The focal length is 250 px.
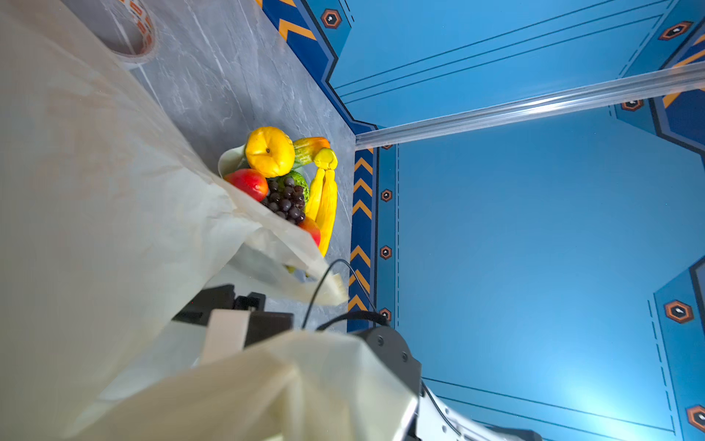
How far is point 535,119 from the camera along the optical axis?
0.75 m

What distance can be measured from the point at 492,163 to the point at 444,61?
0.34 metres

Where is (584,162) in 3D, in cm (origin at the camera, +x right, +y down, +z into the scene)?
(66.6, -13.7, 67.9)

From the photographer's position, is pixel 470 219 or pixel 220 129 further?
pixel 470 219

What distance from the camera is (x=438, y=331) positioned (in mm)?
751

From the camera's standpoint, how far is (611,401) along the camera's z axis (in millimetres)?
567

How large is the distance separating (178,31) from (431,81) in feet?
2.01

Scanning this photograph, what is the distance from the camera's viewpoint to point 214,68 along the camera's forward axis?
15.87 inches

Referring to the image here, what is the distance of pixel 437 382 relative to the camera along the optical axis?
0.72m

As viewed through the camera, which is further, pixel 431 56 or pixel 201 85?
pixel 431 56

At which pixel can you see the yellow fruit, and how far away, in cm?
(269, 151), 36.4 cm

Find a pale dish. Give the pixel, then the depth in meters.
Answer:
[228, 162], 0.354 meters

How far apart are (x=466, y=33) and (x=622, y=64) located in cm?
41.3

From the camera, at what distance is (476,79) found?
0.69 metres

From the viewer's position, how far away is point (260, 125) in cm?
49.2

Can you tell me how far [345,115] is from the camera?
861 mm

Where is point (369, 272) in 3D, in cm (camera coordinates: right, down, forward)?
(9.1, 18.8, 88.1)

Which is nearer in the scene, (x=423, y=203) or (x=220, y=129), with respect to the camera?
(x=220, y=129)

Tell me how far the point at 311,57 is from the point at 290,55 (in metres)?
0.08
